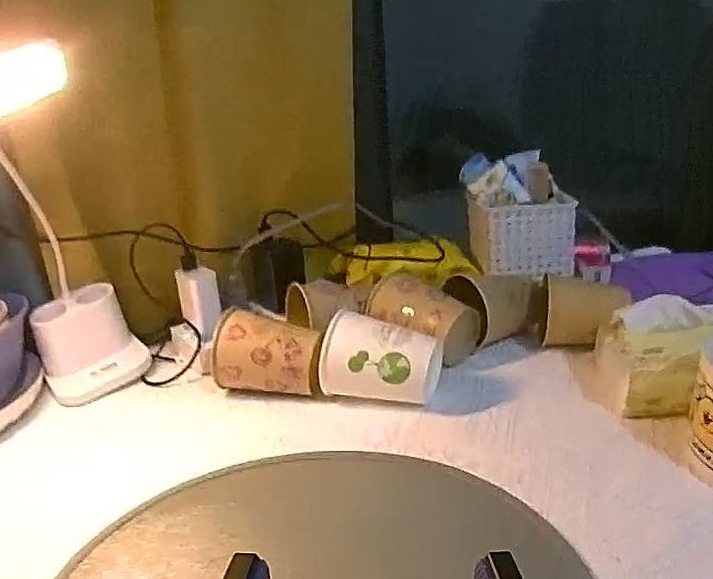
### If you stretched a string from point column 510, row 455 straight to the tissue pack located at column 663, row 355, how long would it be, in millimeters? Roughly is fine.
The vector from point column 510, row 455 to the tissue pack located at column 663, row 355 has a length of 142 mm.

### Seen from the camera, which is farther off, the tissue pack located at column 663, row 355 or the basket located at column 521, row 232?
Depth comparison of the tissue pack located at column 663, row 355 and the basket located at column 521, row 232: the farther is the basket.

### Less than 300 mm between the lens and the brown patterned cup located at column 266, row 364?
no

